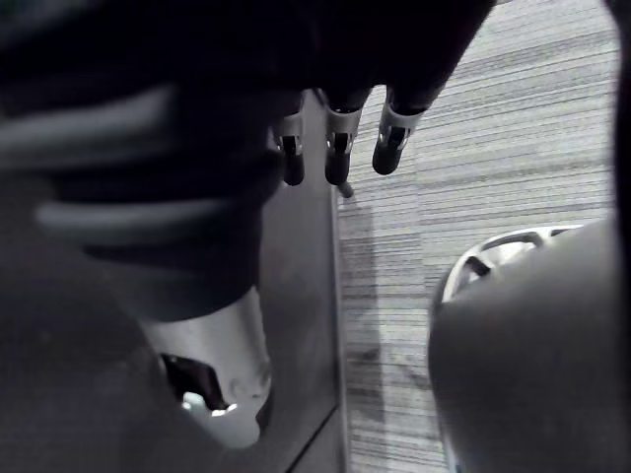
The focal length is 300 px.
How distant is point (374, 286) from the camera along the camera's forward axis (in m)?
0.653

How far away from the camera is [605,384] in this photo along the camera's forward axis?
124 millimetres

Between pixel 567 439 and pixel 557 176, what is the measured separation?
1.887ft

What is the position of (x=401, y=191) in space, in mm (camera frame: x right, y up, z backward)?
(207, 121, -657)

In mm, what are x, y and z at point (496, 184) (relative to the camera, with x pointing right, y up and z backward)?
(368, 120, -583)

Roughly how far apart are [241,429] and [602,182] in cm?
70.2

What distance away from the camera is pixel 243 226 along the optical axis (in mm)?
61

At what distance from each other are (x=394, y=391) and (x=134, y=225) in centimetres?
66.3

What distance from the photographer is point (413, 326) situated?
0.610 metres

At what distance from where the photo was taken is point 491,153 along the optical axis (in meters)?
0.594

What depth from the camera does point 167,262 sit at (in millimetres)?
57

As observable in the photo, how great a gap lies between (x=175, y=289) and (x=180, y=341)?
0.044ft

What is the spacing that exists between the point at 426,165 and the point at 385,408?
0.516 m

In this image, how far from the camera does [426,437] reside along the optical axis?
22.52 inches

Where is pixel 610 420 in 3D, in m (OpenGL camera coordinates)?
(0.127, -0.073, -0.121)

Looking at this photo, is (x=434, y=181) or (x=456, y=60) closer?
(x=456, y=60)

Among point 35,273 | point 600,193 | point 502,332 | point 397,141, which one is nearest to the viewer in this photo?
point 35,273

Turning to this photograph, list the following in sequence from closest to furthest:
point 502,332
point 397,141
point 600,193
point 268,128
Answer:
point 268,128 < point 397,141 < point 502,332 < point 600,193

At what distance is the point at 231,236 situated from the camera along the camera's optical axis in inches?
2.37

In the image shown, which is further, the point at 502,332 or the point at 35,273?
the point at 502,332

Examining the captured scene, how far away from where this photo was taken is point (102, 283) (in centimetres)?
13.1

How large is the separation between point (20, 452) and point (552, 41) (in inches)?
34.93

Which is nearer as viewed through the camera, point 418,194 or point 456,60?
point 456,60
